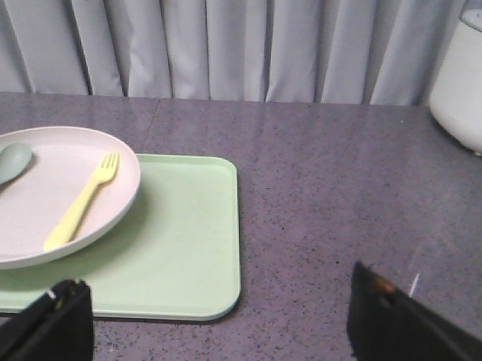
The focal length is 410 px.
Prompt: how far from the fork are the gripper tips right now
Response: roughly 39.7 cm

